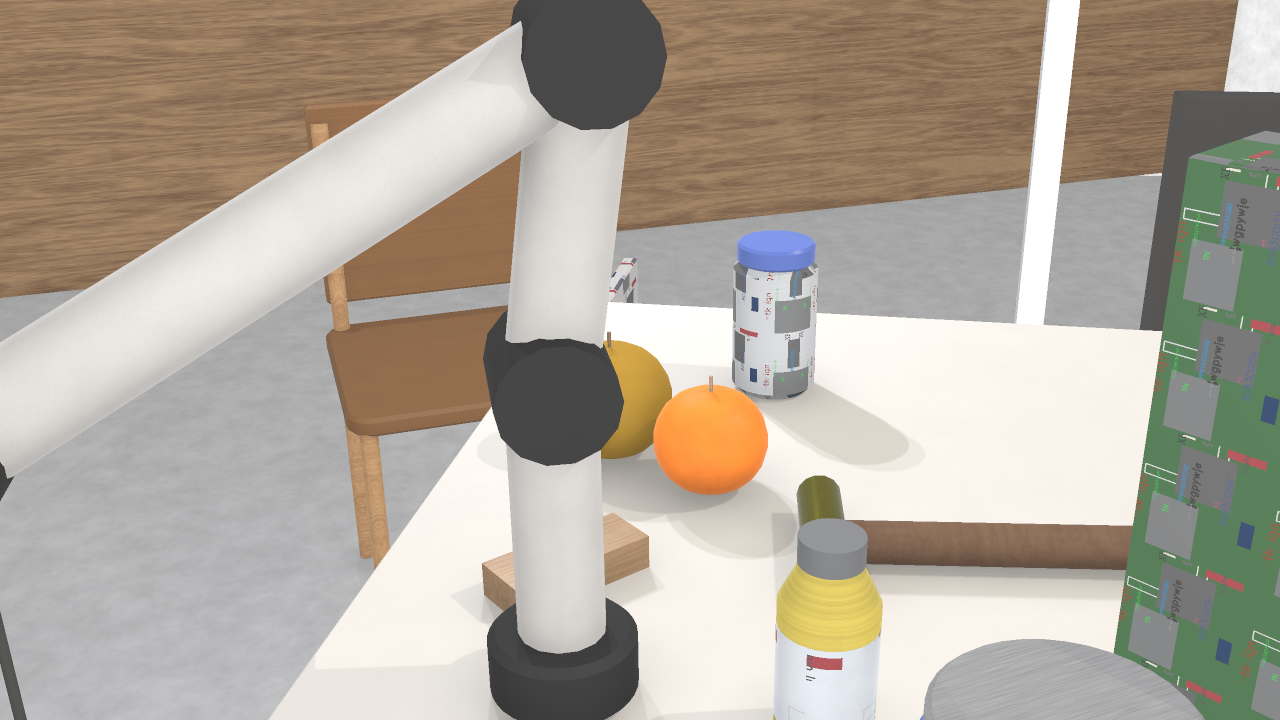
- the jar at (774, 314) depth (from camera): 91.2 centimetres.
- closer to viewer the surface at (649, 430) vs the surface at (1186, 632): The surface at (1186, 632).
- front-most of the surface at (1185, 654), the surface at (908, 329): The surface at (1185, 654).
